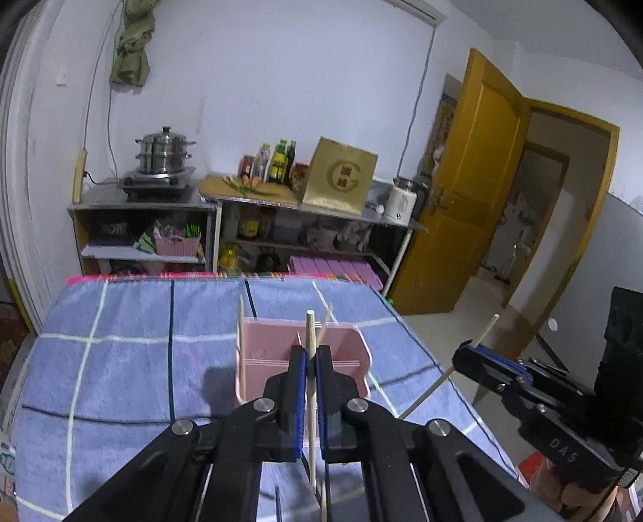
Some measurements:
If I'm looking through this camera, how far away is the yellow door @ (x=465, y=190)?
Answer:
148.9 cm
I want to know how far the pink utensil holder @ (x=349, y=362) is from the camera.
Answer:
29.6 cm
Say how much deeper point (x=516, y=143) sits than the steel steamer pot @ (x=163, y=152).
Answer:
44.5 cm
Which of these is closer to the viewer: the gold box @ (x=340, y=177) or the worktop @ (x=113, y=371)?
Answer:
the worktop
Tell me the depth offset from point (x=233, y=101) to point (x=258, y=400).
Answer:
-114.1 cm
